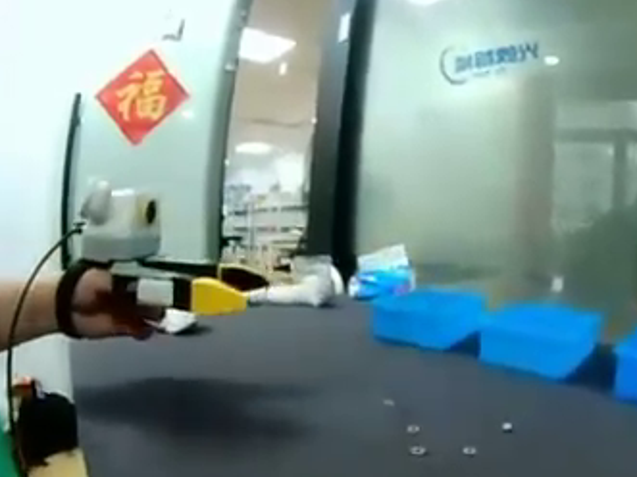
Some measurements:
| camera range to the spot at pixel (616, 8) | 50.7 cm |
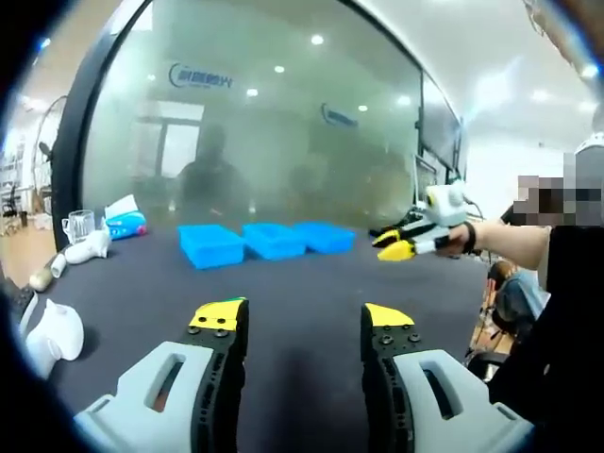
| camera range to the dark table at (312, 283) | 38.0 cm |
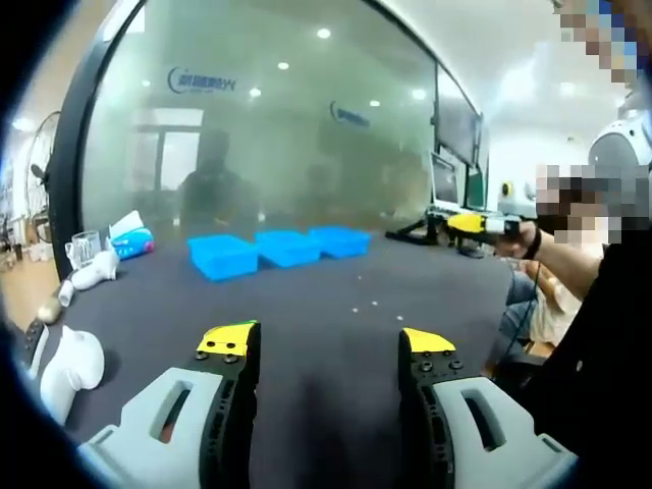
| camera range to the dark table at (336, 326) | 26.9 cm |
